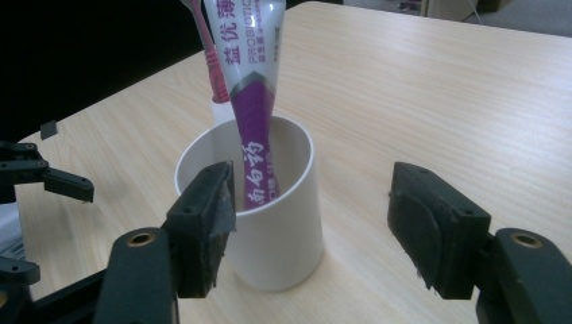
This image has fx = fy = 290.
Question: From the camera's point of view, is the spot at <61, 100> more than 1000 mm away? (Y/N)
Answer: N

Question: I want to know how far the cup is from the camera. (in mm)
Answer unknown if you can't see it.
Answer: about 147 mm

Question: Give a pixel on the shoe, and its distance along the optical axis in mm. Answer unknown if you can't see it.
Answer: unknown

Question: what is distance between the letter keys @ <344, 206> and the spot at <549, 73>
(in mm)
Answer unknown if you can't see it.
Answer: unknown

